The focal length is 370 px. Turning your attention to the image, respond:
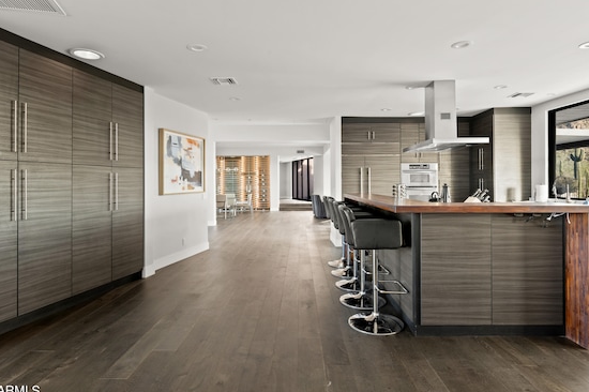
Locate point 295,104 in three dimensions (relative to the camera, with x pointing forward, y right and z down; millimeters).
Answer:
(5957, 12, -1504)

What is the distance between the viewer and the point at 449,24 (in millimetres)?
2841

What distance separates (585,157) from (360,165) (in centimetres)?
345

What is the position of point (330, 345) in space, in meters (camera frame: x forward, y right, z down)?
(2.83, 0.28, 1.13)

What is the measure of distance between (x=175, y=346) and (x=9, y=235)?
1.70 meters

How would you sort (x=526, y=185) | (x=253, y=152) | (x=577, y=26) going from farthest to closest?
(x=253, y=152) → (x=526, y=185) → (x=577, y=26)

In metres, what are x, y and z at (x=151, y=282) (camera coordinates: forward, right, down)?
(4.70, -1.79, 1.08)

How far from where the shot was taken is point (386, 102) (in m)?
5.72

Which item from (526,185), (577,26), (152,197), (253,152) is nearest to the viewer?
(577,26)

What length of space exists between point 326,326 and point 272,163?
35.2ft

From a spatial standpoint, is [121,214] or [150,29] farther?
[121,214]

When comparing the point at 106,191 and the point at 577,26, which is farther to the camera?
the point at 106,191

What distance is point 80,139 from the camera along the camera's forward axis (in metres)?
3.88

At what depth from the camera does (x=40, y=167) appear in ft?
11.2

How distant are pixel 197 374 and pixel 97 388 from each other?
1.88 ft

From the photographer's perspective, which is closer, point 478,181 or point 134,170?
point 134,170

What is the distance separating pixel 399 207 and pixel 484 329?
1218mm

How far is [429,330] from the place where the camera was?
9.80 ft

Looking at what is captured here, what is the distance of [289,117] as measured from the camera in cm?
735

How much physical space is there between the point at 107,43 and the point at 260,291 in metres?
2.90

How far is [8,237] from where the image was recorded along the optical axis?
123 inches

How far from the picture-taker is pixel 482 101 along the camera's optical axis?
18.6 ft

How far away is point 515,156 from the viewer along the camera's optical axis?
20.3ft
